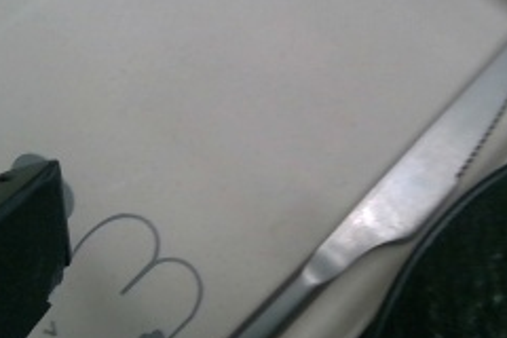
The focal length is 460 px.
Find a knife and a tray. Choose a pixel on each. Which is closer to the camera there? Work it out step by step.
Knife: at (410, 191), depth ≈ 16.2 cm
Tray: at (216, 47), depth ≈ 18.6 cm
Depths: 16.2 < 18.6
Answer: knife
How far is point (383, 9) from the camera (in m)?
0.185
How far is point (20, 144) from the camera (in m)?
0.179
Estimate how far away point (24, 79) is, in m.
0.187
